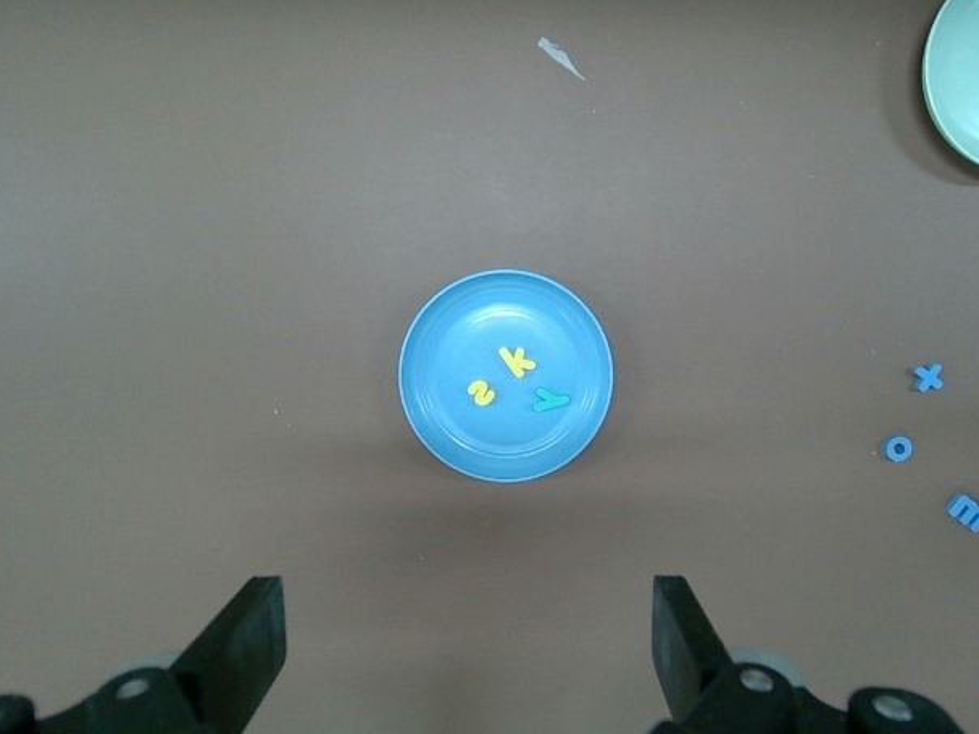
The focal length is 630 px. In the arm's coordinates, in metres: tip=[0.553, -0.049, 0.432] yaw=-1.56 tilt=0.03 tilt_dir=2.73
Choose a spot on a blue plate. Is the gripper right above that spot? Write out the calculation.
Blue plate: at (507, 358)
Going straight down, the gripper lands at: (505, 366)
Offset right in the image ≈ 0.002 m
Offset up in the image ≈ 0.007 m
Image right, in the arm's axes = (cos(yaw), sin(yaw)) = (cos(-1.56), sin(-1.56)) = (0.011, -1.000)
Image up, in the arm's axes = (-sin(yaw), cos(yaw)) = (1.000, 0.011)
Move = offset right × image right + offset up × image up = 0.002 × (0.011, -1.000) + 0.007 × (1.000, 0.011) = (0.007, -0.002) m
Goal = tip + move = (0.553, -0.049) + (0.007, -0.002) = (0.560, -0.051) m
Distance to move = √(0.007² + (-0.002)²) = 0.007 m
Lined up (within 0.02 m)? 0.007 < 0.02, so yes
